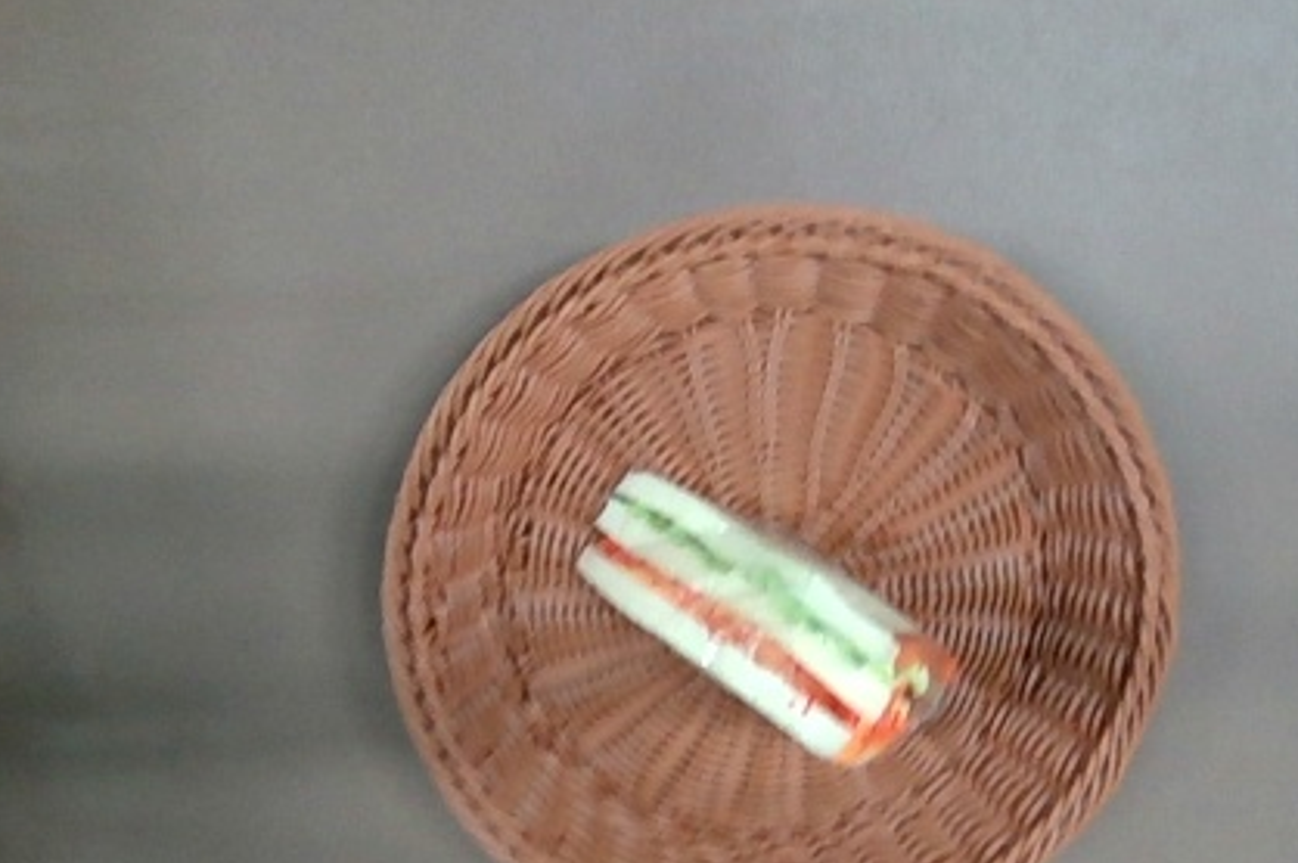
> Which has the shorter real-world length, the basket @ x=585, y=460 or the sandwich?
sandwich
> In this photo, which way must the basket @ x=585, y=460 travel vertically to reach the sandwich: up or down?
down
